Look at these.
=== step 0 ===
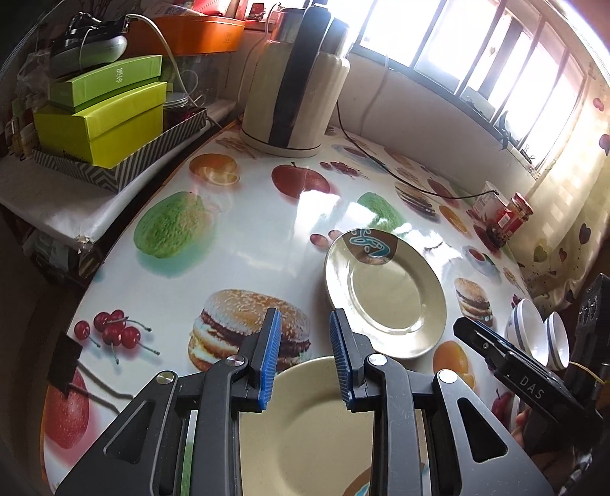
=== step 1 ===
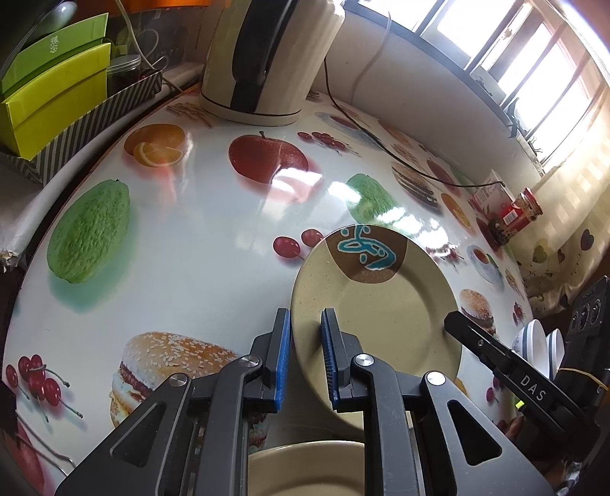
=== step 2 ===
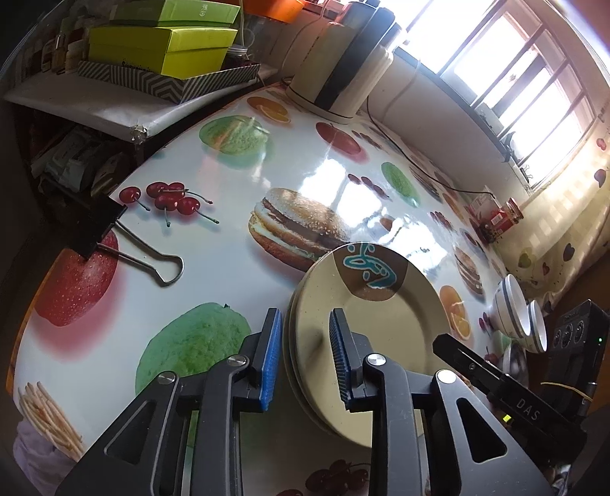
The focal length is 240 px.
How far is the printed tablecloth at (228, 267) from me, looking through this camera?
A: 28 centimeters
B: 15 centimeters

B

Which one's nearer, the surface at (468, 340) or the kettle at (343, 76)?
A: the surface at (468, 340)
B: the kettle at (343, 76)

A

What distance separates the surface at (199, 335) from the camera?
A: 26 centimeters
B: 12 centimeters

B

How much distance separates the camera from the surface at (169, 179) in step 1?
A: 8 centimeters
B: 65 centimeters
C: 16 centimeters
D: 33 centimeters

C

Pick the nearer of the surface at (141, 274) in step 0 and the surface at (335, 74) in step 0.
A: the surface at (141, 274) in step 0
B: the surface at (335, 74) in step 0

A

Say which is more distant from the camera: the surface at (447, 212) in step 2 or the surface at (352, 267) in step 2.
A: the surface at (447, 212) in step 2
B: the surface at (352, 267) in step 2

A

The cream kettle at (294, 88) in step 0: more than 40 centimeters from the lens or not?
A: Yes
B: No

B

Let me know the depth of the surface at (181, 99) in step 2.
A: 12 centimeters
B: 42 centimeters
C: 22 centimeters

C

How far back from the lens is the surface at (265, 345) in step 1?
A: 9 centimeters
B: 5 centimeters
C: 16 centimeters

A

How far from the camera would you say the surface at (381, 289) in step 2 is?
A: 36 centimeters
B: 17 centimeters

B

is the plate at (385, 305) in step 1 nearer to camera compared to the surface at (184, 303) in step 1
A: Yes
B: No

B

